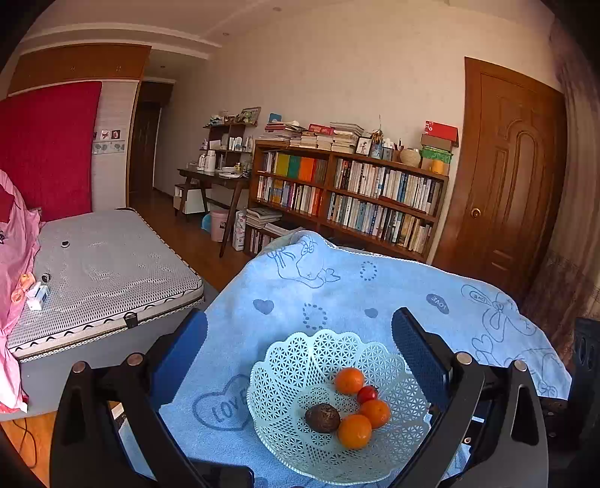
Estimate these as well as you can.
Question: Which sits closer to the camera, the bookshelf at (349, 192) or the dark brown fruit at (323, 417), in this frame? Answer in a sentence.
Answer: Checking the bookshelf at (349, 192) against the dark brown fruit at (323, 417), the one with less depth is the dark brown fruit.

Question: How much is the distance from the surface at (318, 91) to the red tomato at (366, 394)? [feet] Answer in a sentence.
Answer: A string stretched from the surface at (318, 91) to the red tomato at (366, 394) would measure 7.1 ft.

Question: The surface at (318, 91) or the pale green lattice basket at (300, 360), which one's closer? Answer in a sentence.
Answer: In the depth comparison of the pale green lattice basket at (300, 360) and the surface at (318, 91), the closer one is the pale green lattice basket at (300, 360).

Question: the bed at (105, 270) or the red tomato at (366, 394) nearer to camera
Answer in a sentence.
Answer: Weighing the bed at (105, 270) against the red tomato at (366, 394) for camera distance, the nearer is the red tomato.

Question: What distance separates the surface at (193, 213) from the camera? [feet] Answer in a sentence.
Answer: The z-distance from the camera to the surface at (193, 213) is 9.7 ft.

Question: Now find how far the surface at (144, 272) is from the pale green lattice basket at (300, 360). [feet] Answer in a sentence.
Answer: Between the pale green lattice basket at (300, 360) and the surface at (144, 272), the distance is 3.4 ft.

